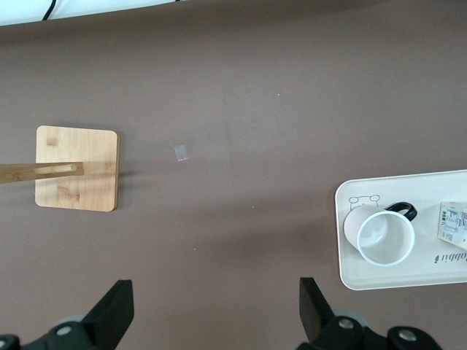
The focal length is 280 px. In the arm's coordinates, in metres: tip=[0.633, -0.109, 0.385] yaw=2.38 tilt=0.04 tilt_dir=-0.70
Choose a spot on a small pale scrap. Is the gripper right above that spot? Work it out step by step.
Small pale scrap: at (180, 149)
Going straight down, the gripper lands at: (239, 191)
Offset right in the picture ≈ -0.113 m
Offset up in the picture ≈ 0.084 m
Picture right, in the arm's axes = (cos(yaw), sin(yaw)) = (cos(2.38), sin(2.38)) = (-0.724, 0.690)
Picture up, in the arm's axes = (-sin(yaw), cos(yaw)) = (-0.690, -0.724)
Move = offset right · picture right + offset up · picture up = -0.113 · (-0.724, 0.690) + 0.084 · (-0.690, -0.724) = (0.024, -0.139) m
New position = tip + move = (0.633, -0.109) + (0.024, -0.139) = (0.657, -0.248) m
Length of the move = √(0.024² + (-0.139)²) = 0.141 m
Lined up (within 0.02 m)? 0.141 ≥ 0.02, so no
